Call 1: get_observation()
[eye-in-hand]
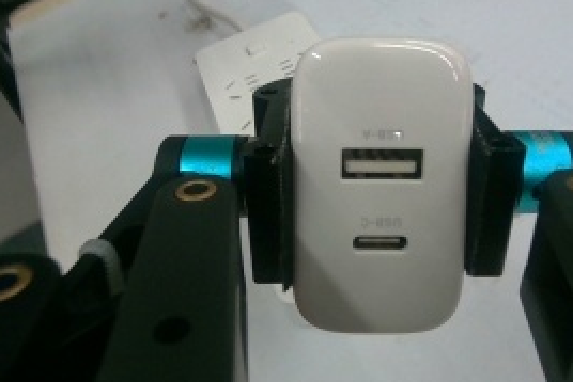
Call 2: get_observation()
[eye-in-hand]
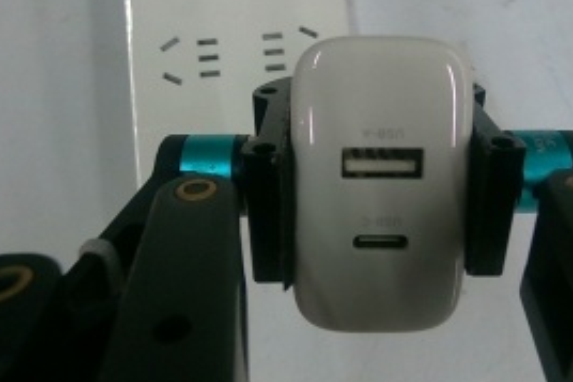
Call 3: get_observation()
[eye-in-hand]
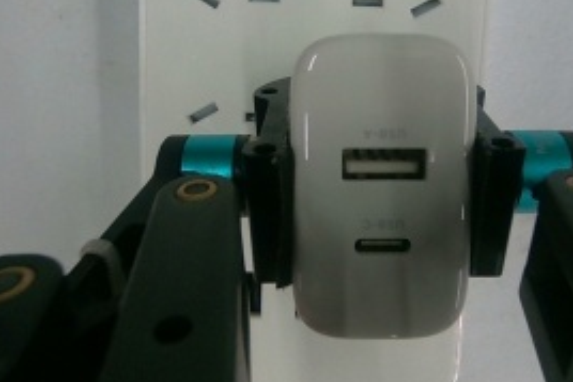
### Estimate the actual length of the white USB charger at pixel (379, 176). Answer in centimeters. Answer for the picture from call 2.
6.0 centimeters

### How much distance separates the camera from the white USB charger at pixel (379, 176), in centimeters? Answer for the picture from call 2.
9.2 centimeters

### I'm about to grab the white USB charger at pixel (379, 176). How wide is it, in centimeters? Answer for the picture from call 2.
3.3 centimeters

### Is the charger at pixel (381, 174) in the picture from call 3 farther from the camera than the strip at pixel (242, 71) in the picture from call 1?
Nope

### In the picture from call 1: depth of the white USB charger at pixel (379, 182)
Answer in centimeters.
9.2 centimeters

